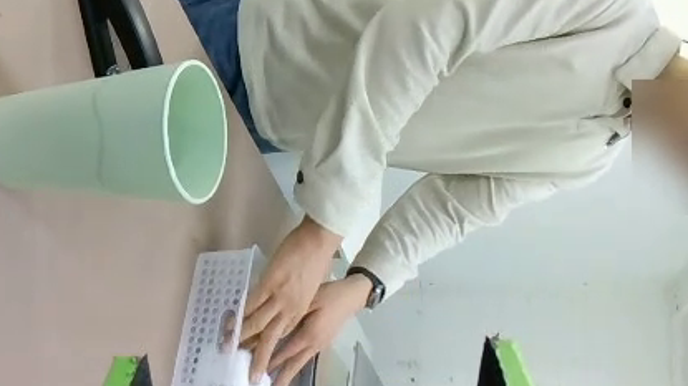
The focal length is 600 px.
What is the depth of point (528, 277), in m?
3.925
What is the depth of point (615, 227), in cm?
331.1
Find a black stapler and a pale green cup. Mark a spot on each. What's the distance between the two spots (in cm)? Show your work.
Black stapler: at (110, 5), depth ≈ 48.2 cm
Pale green cup: at (140, 133), depth ≈ 32.5 cm
Offset across the image ≈ 14.7 cm
Depth offset = 48.2 - 32.5 = 15.7 cm
Total distance = sqrt(offset across the image^2 + depth offset^2) = sqrt(14.7^2 + 15.7^2) = 21.5 cm
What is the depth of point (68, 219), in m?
0.483
